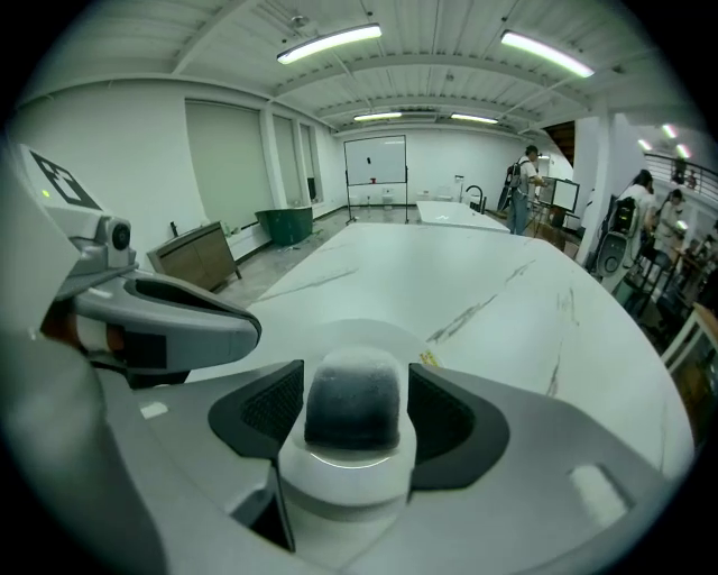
Q1. Find which of the white marble table seen at <471, 282> and the spot at <454, 220> lies farther from the camera.
A1. the spot at <454, 220>

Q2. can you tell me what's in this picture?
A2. a gripper is holding a white and dark grey object over a white marble-look table in a large room, with a whiteboard at the back and some people off to the right.

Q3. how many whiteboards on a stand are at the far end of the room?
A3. just one

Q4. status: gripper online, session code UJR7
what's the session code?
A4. the session code is UJR7.

Q5. Guess how far the spot seen at <370, 336> is from the lens.
A5. 0.18 meters

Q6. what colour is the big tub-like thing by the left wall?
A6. it's dark green.

